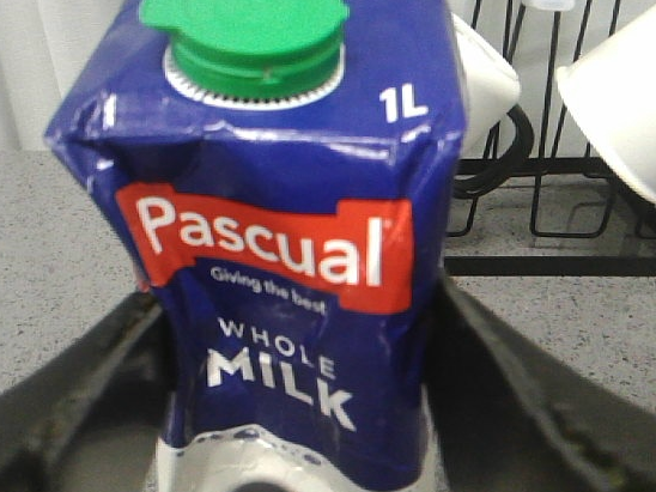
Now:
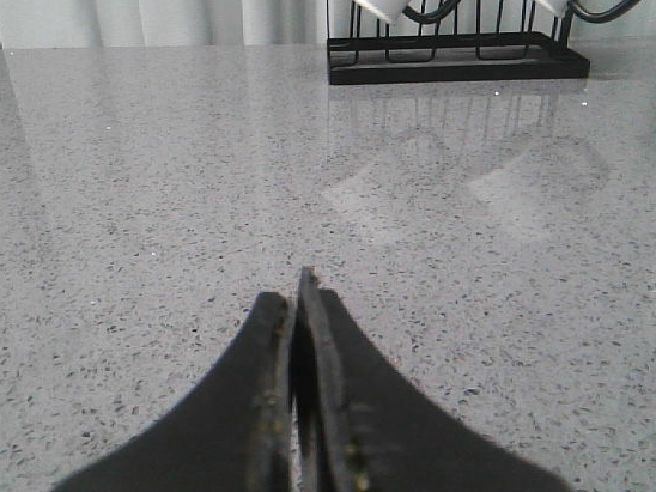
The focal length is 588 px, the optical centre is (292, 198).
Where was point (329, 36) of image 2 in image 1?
hidden
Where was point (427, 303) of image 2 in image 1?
out of view
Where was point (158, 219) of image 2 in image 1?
out of view
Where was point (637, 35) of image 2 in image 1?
out of view
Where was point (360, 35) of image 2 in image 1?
hidden
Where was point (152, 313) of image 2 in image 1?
out of view
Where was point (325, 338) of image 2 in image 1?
on the gripper
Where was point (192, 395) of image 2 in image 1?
on the gripper
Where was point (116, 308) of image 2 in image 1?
out of view
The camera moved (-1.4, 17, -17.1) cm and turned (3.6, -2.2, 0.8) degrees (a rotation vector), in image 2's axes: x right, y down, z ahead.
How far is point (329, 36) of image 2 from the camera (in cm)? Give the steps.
Same point in image 1: hidden, so can't triangulate
Estimated depth ≈ 67.1 cm
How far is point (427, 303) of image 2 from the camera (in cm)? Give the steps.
Same point in image 1: out of view, so can't triangulate
Estimated depth ≈ 24.3 cm
